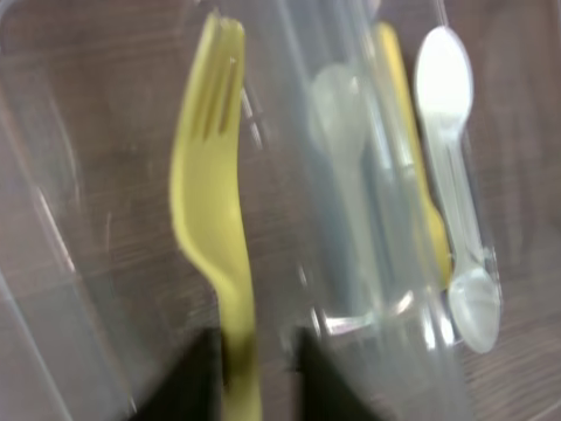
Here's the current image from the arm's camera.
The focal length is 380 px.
Q: I need to know: is the spot at pixel (23, 313) over 88 millimeters from the camera? Reply YES or NO.
A: YES
Q: How far away does the spot at pixel (464, 304) sit from the point where this was shot?
A: I'd say 267 millimeters.
Q: camera to the spot at pixel (34, 234) distance pls
A: Approximately 177 millimeters.
Q: i need the depth for the spot at pixel (11, 184)
A: The spot at pixel (11, 184) sits about 172 millimeters away.
Q: Tell me if the spot at pixel (434, 87) is nearer to the camera than 340 millimeters. Reply YES or NO.
A: YES
Q: depth from camera for the spot at pixel (411, 43)
A: 236 millimeters or so.
Q: Looking at this photo, what's the depth of the spot at pixel (105, 394)?
A: Roughly 195 millimeters.
Q: Distance between the spot at pixel (23, 313) and the spot at pixel (34, 234) please
A: About 40 millimeters, straight-line.
